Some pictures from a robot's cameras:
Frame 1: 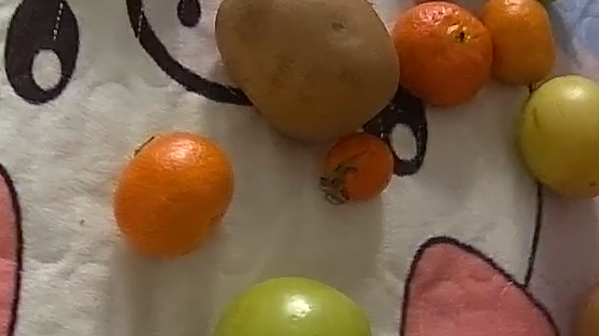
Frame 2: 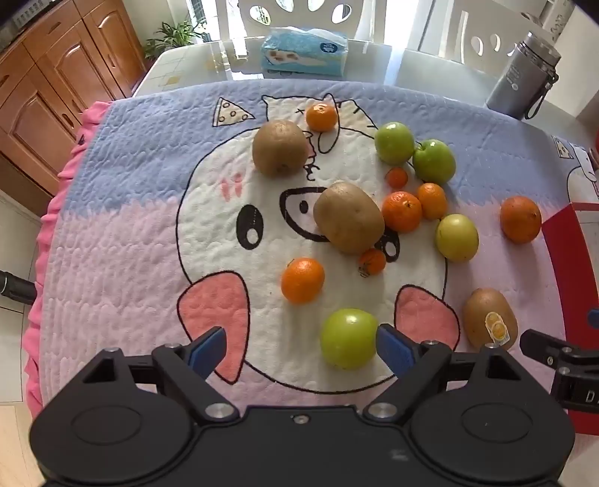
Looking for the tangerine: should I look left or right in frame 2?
right
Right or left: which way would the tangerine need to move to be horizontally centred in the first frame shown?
right
